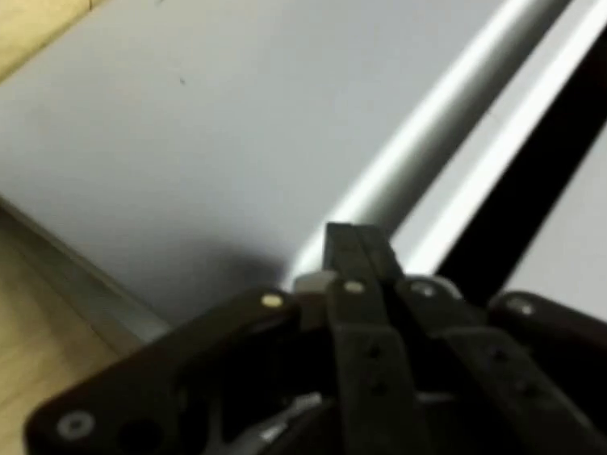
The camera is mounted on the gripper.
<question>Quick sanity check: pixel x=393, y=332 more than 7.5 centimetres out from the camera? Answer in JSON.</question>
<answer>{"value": true}</answer>
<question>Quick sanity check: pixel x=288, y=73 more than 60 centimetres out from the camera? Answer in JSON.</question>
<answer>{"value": false}</answer>
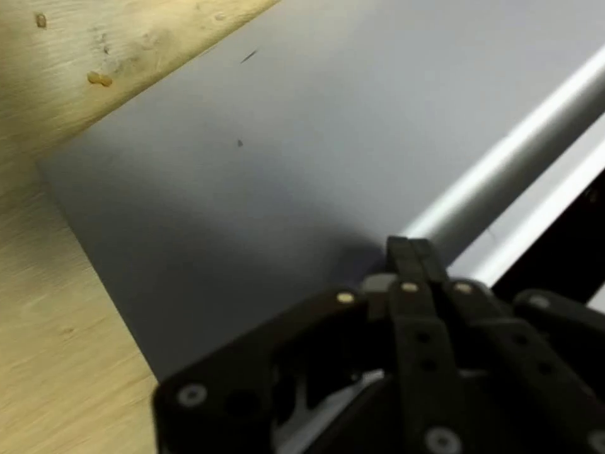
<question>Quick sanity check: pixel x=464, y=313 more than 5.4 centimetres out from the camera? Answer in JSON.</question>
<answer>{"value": true}</answer>
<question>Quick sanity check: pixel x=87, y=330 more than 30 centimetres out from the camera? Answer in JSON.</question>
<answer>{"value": true}</answer>
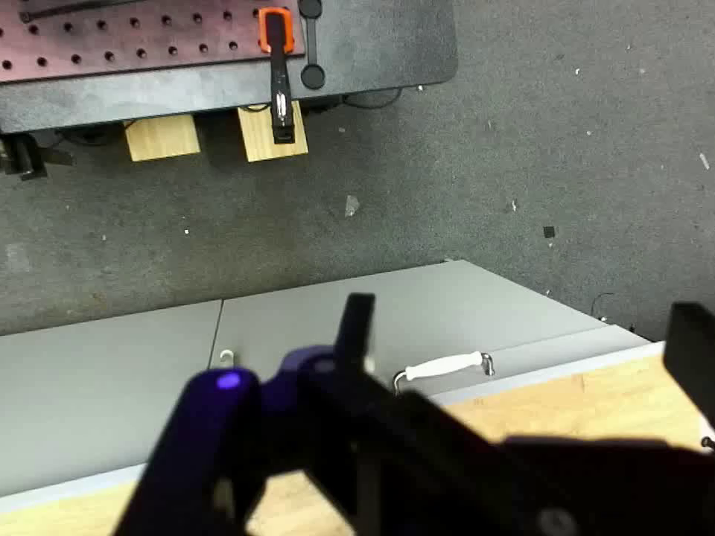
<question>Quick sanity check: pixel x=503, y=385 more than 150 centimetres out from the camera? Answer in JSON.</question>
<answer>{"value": false}</answer>
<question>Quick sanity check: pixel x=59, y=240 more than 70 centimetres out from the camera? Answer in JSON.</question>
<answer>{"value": true}</answer>
